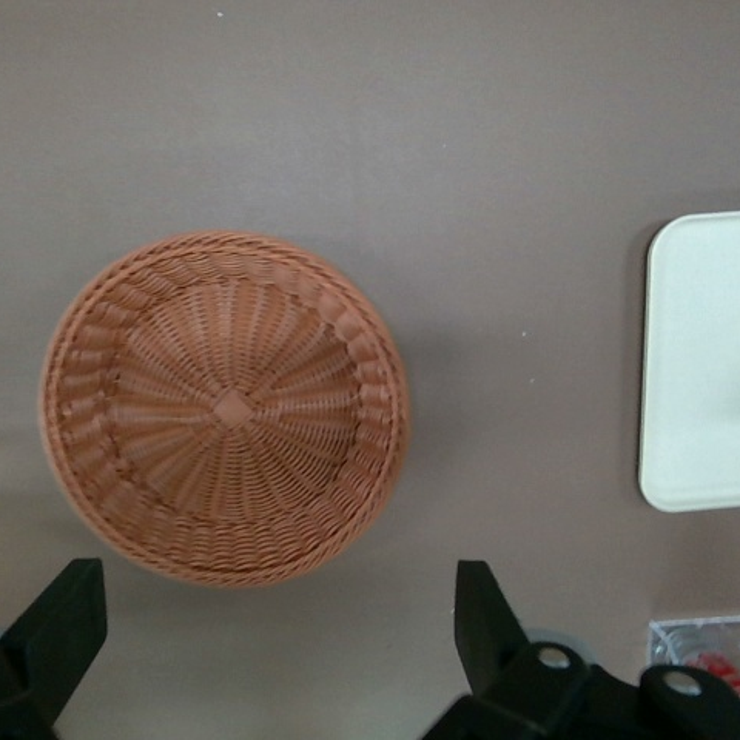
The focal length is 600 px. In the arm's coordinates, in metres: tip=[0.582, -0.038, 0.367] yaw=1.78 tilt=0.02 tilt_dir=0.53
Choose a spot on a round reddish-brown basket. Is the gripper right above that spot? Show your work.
Round reddish-brown basket: at (224, 386)
Where the gripper would land: (309, 362)
Error right in the image ≈ -0.074 m
Error up in the image ≈ -0.021 m
Image right, in the arm's axes = (cos(yaw), sin(yaw)) = (cos(1.78), sin(1.78)) = (-0.208, 0.978)
Image up, in the arm's axes = (-sin(yaw), cos(yaw)) = (-0.978, -0.208)
Move = error right × image right + error up × image up = -0.074 × (-0.208, 0.978) + (-0.021) × (-0.978, -0.208) = (0.036, -0.068) m
New position = tip + move = (0.582, -0.038) + (0.036, -0.068) = (0.618, -0.106) m
Distance to move = √(0.036² + (-0.068)²) = 0.077 m
Lined up (within 0.02 m)? 0.077 ≥ 0.02, so no
